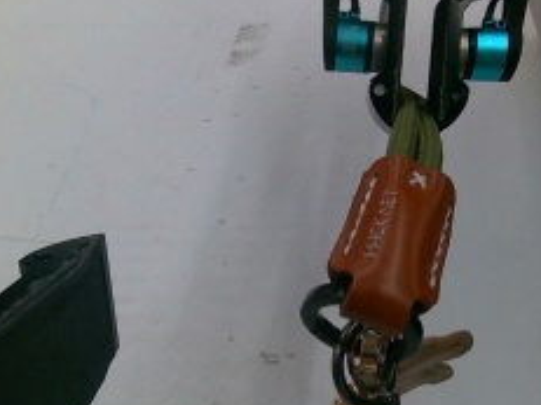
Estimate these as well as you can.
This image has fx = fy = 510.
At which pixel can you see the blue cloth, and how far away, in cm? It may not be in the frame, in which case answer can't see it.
can't see it

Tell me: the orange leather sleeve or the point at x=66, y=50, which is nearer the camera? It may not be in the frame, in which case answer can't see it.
The nearer one is the orange leather sleeve.

